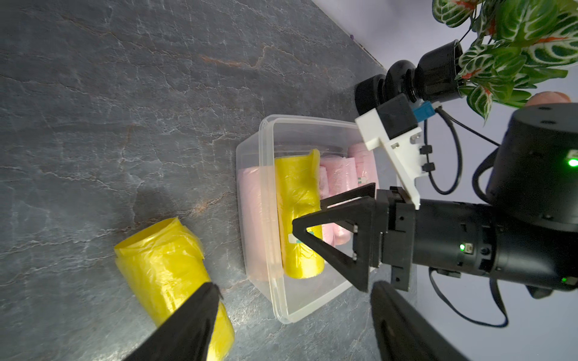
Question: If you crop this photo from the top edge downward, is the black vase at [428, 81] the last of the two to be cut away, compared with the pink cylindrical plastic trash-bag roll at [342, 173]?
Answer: No.

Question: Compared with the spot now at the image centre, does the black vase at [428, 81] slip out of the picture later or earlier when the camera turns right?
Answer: Later.

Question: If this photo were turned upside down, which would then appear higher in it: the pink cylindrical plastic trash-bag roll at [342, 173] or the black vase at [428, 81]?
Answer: The pink cylindrical plastic trash-bag roll.

